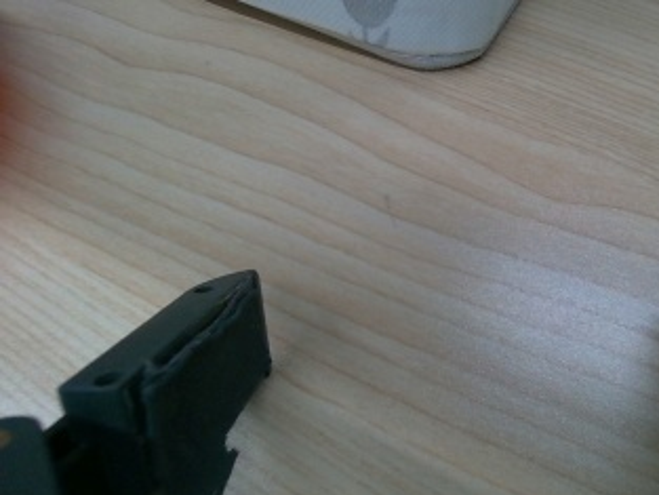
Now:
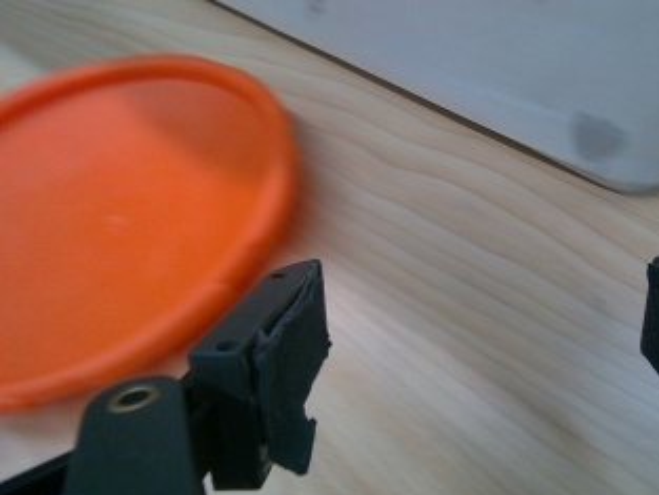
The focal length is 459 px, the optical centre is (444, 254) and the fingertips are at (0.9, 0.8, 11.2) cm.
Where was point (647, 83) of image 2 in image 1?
out of view
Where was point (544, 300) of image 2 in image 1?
[318, 207]
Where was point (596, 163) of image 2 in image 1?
[379, 29]
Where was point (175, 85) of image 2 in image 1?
out of view
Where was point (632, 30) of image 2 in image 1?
out of view
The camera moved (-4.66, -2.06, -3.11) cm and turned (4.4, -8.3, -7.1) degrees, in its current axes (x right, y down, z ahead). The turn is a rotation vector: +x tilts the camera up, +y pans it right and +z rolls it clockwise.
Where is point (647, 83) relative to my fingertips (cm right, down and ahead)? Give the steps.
Match in image 1: out of view, so can't triangulate
Depth by eye ≈ 13.1 cm
Right of the camera = (x - centre x) * depth / focal length = (647 - 444) * 13.1 / 459 = 5.8 cm
Down from the camera = (y - centre y) * depth / focal length = (83 - 254) * 13.1 / 459 = -4.9 cm
Offset = (right, down, depth) - fingertips = (5.8, -4.9, 13.1) - (0.9, 0.8, 11.2) = (4.9, -5.7, 1.9) cm
Between the fingers? no
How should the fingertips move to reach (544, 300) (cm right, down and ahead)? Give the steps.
Match in image 1: (318, 207)
Lens distortion: small
Corrected for the turn = (318, 207) rotated by (-4.4, 8.3, 7.1) degrees = (392, 233)
Shift in x = 392 - 544 = -152 px
Pixels from centre = 392 - 444 = -52 px
Depth = (focal length * move right - pixels from centre * move ahead) / shift = (459 * (-4.66) - (-52) * (-3.11)) / (-152) = (-2138.94 - 161.72) / (-152) = -2300.66 / (-152) = 15.1 cm
Right of the camera = (x - centre x) * depth / focal length = (544 - 444) * 15.1 / 459 = 3.3 cm
Down from the camera = (y - centre y) * depth / focal length = (300 - 254) * 15.1 / 459 = 1.5 cm
Offset = (right, down, depth) - fingertips = (3.3, 1.5, 15.1) - (0.9, 0.8, 11.2) = (2.4, 0.7, 3.9) cm
Between the fingers? no
